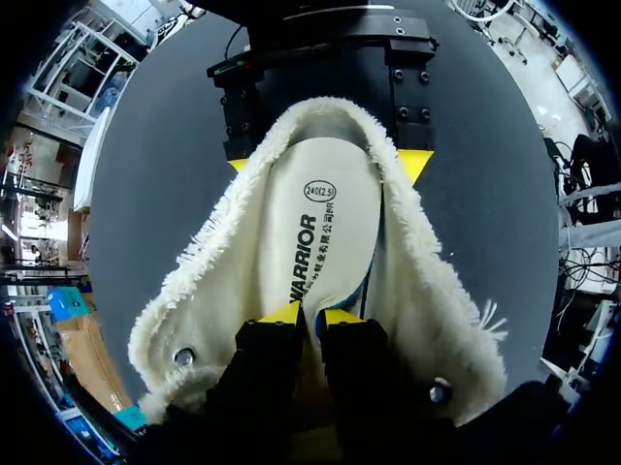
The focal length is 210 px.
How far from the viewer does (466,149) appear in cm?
11.6

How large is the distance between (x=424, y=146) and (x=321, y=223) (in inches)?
2.98

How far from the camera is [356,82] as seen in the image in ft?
0.441

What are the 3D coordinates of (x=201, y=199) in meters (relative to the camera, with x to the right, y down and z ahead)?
(-0.094, -0.025, 0.155)

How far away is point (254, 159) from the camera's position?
0.101 m

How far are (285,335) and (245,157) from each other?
0.383 feet

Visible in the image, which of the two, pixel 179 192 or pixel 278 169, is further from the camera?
pixel 179 192

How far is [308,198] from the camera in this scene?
104 millimetres

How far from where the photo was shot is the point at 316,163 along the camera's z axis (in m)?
0.104

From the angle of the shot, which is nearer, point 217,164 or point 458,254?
point 458,254

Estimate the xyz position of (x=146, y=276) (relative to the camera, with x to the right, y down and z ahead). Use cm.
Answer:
(-18.6, 5.5, 16.8)

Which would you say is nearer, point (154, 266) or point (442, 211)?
point (442, 211)

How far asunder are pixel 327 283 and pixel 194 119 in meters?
0.202

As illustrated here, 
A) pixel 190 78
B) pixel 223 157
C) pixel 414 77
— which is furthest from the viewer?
pixel 190 78

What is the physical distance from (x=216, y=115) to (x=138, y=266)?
190mm

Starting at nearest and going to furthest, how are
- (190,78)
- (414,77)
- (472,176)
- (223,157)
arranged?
1. (414,77)
2. (472,176)
3. (223,157)
4. (190,78)

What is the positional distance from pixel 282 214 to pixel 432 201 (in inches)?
3.86

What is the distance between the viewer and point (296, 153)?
0.106 metres

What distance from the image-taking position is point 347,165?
102mm

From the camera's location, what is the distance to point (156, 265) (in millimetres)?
164

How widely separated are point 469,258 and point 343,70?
18.1 centimetres

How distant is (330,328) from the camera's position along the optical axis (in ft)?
0.271

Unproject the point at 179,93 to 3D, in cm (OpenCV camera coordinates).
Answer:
(-17.0, -17.3, 17.9)
